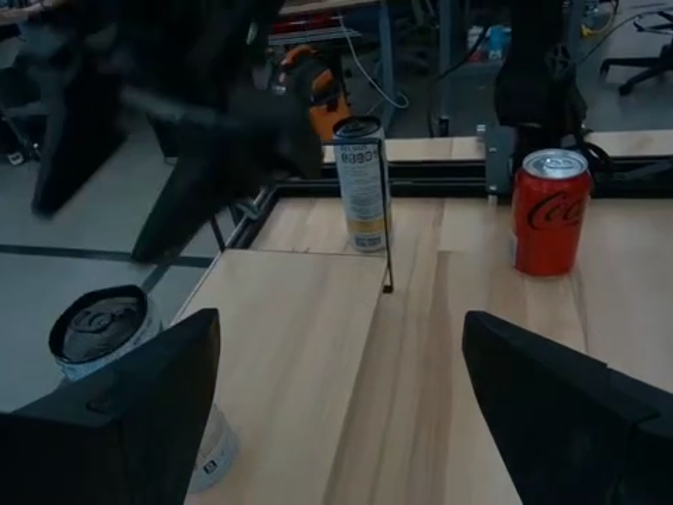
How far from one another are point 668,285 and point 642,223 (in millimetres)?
104

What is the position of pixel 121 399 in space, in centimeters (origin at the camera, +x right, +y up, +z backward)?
(-3.0, -2.0, -6.0)

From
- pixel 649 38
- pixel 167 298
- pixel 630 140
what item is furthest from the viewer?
pixel 649 38

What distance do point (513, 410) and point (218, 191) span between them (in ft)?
0.572

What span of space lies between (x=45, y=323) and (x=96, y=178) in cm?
148.5

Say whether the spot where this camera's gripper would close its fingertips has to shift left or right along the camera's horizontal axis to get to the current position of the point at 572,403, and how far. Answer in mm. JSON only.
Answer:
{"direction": "right", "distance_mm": 33}

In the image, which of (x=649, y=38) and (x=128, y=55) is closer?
(x=128, y=55)

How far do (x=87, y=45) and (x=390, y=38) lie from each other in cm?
307.7

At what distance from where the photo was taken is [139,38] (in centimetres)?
21.5

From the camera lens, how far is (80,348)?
0.225 metres

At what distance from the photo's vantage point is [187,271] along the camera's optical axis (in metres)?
2.046

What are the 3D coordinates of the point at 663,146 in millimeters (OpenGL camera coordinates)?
(456, 148, -654)

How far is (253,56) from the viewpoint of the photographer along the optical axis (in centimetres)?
24.3

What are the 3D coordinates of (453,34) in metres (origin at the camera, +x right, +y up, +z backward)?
(0.727, 1.364, -2.881)

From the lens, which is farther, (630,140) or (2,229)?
(2,229)

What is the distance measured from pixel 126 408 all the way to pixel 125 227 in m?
2.704

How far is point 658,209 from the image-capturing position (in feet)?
1.816

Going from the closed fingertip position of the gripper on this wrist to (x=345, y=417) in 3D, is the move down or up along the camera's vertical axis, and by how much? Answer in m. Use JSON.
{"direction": "down", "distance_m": 0.105}

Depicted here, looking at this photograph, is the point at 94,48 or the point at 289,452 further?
the point at 289,452

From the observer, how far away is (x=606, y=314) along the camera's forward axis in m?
0.443

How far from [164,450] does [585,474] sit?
6.6cm

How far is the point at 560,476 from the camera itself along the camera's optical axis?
3.00 inches

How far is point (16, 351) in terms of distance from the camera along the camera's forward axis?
1808mm

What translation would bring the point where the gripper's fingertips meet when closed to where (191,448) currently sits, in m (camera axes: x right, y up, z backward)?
(-0.032, -0.017, 0.026)

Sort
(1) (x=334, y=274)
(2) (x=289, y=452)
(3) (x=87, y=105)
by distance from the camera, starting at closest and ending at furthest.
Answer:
1. (3) (x=87, y=105)
2. (2) (x=289, y=452)
3. (1) (x=334, y=274)

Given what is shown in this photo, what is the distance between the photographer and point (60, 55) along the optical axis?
22.7 cm

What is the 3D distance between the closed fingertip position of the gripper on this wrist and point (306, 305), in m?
0.338
